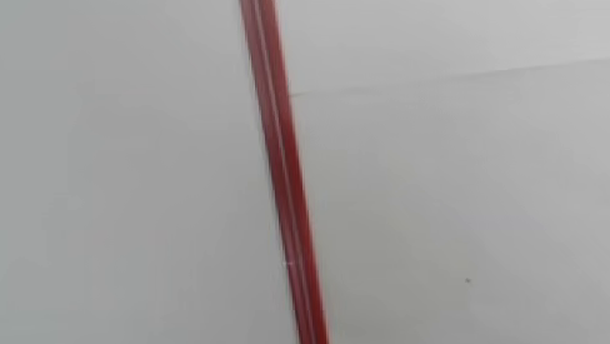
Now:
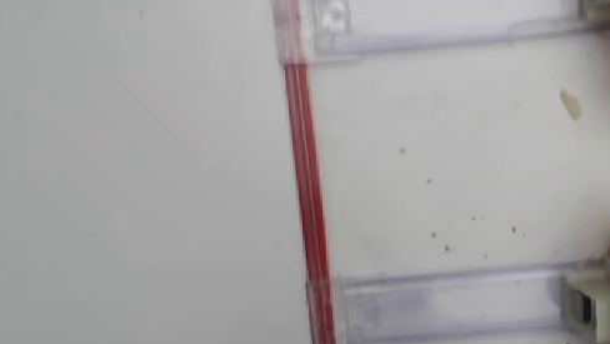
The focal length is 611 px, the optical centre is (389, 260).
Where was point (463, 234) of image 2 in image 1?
out of view
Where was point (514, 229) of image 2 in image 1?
out of view
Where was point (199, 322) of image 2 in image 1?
out of view
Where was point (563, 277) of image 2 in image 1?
out of view
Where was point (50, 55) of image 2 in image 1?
out of view
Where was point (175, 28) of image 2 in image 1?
out of view
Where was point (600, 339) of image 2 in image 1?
out of view
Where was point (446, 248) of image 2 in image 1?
out of view
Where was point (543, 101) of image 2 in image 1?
out of view
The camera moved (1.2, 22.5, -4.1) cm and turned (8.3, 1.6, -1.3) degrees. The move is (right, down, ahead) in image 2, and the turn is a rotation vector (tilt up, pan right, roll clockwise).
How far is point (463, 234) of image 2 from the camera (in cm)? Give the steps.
In image 1: out of view, so can't triangulate
Estimated depth ≈ 29.0 cm
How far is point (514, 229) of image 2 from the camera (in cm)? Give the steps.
In image 1: out of view, so can't triangulate
Estimated depth ≈ 28.9 cm
